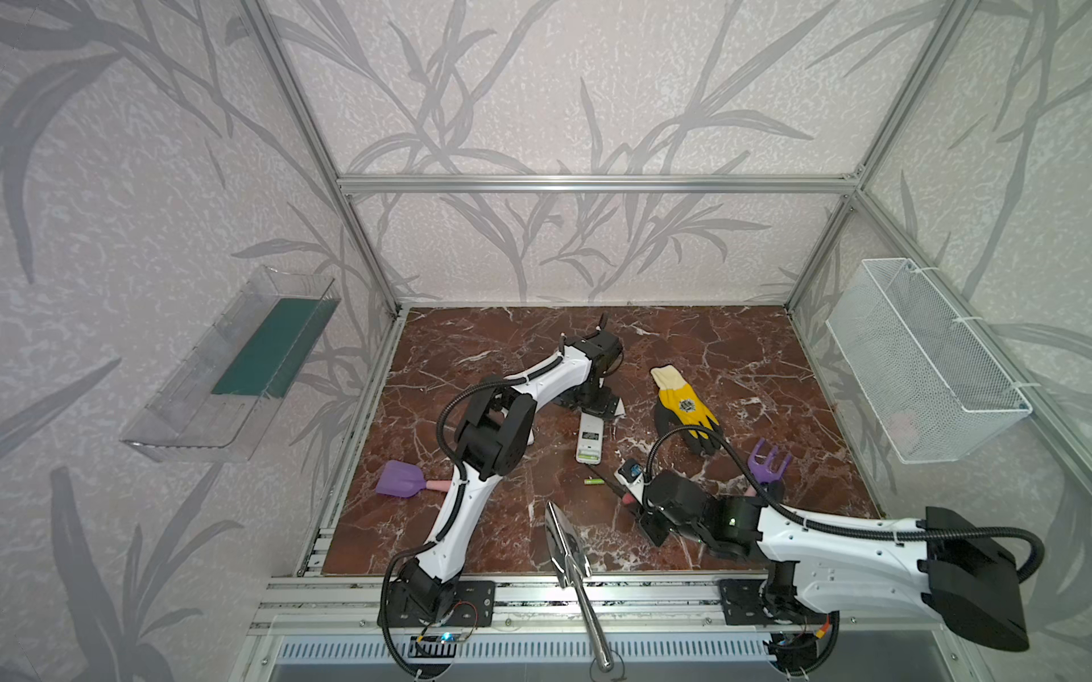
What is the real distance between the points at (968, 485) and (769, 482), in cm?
31.7
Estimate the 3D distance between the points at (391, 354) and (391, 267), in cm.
24.5
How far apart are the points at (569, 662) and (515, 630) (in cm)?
10.5
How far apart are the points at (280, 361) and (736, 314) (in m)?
1.11
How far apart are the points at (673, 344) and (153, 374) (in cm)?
103.3
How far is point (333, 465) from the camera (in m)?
0.98
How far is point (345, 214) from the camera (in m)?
1.01
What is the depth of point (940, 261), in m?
0.79
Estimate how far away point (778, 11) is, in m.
0.75
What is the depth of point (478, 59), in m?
0.80
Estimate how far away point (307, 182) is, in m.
0.90
